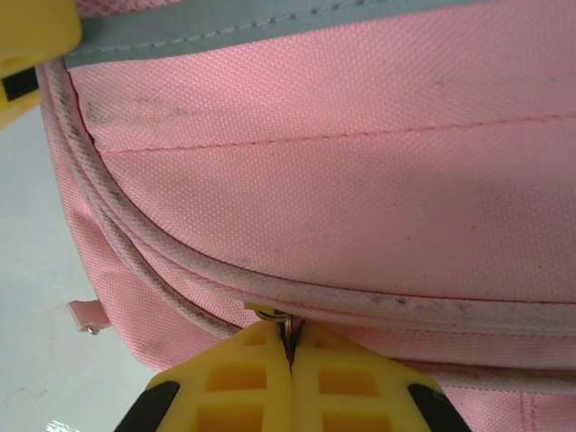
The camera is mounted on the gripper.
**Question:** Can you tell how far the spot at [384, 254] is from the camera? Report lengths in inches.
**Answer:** 2.9 inches

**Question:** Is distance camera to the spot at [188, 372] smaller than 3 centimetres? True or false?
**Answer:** false

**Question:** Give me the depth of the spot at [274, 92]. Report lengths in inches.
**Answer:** 2.7 inches

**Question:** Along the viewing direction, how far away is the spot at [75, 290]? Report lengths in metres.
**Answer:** 0.227 metres

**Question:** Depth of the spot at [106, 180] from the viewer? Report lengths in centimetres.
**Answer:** 8.7 centimetres

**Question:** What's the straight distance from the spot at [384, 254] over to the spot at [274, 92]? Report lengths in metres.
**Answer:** 0.039 metres

